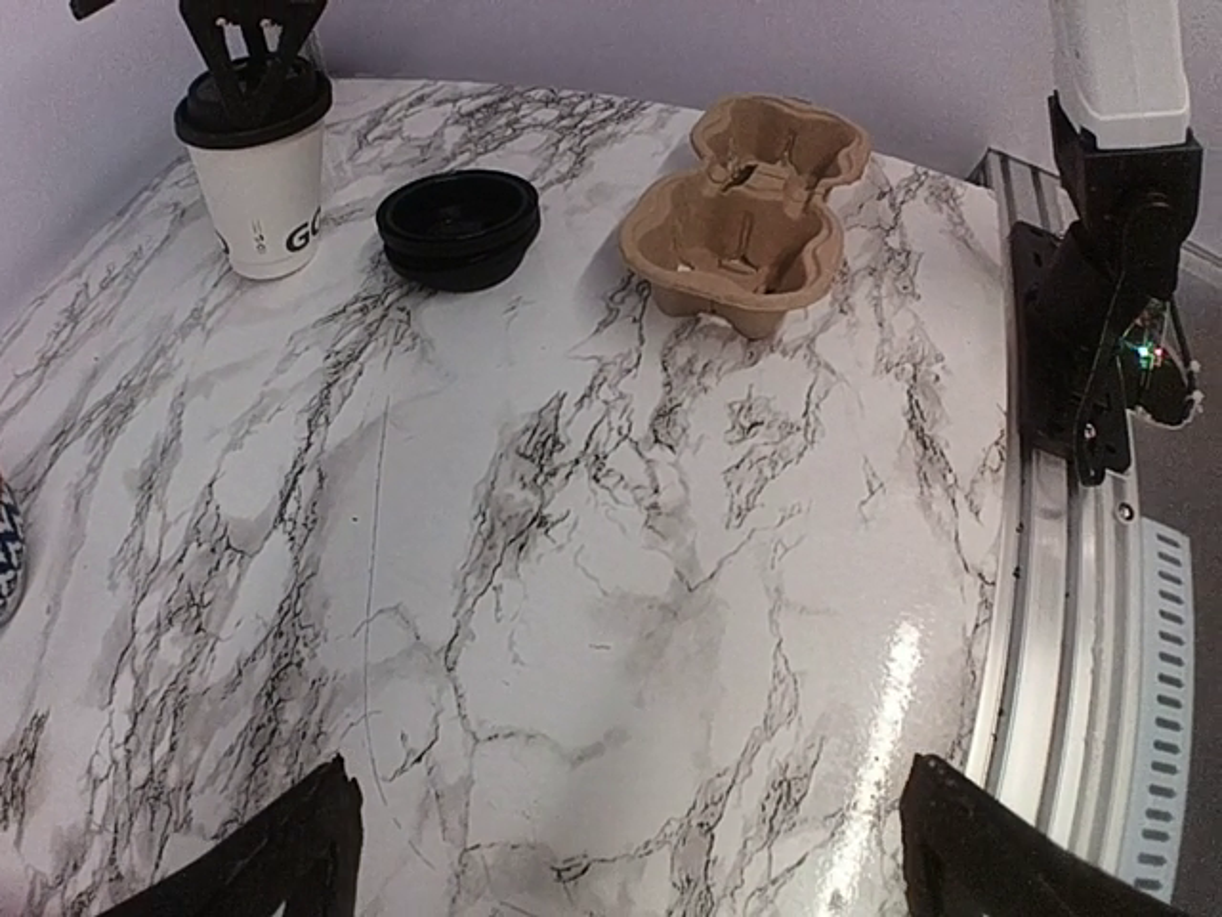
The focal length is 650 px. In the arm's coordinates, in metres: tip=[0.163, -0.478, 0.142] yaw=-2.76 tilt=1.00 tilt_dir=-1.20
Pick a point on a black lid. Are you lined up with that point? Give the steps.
Black lid: at (205, 125)
Going straight down, the gripper lands at: (627, 824)
Error right in the image ≈ -0.215 m
Error up in the image ≈ 0.282 m
Image right, in the arm's axes = (cos(yaw), sin(yaw)) = (cos(-2.76), sin(-2.76)) = (-0.928, -0.372)
Image up, in the arm's axes = (-sin(yaw), cos(yaw)) = (0.372, -0.928)
Move = error right × image right + error up × image up = -0.215 × (-0.928, -0.372) + 0.282 × (0.372, -0.928) = (0.304, -0.182) m
New position = tip + move = (0.163, -0.478) + (0.304, -0.182) = (0.467, -0.660) m
Length of the move = √(0.304² + (-0.182)²) = 0.354 m
Lined up (within 0.02 m)? 0.354 ≥ 0.02, so no
